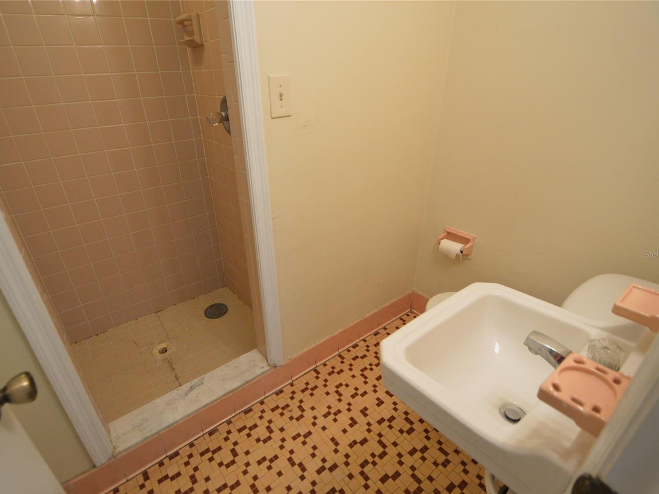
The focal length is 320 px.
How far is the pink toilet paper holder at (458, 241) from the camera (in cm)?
159.8
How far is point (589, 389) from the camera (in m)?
0.422
